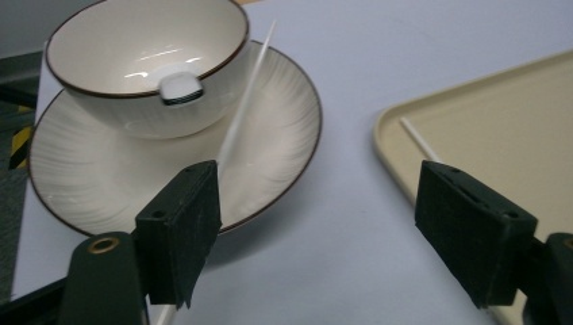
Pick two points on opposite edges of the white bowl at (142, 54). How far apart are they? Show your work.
True size ~ 10.5 cm
Edges: (50, 69), (247, 69)
Apparent size = 247 - 50 = 197 px
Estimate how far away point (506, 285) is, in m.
0.069
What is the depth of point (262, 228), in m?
0.179
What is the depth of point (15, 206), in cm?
89.1
